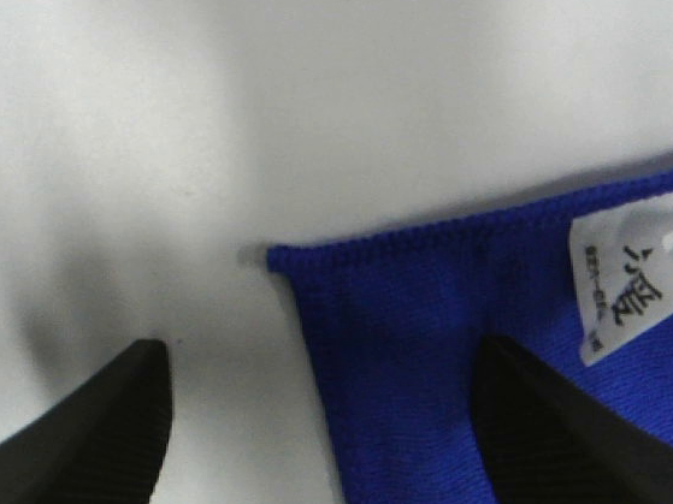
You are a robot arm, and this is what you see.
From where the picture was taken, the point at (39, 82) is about 10.8 cm away.
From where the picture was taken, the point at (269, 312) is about 12.4 cm away.
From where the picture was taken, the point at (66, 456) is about 7.7 cm away.
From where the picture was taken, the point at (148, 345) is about 11.2 cm away.
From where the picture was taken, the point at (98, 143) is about 11.2 cm away.
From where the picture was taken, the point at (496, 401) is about 11.0 cm away.
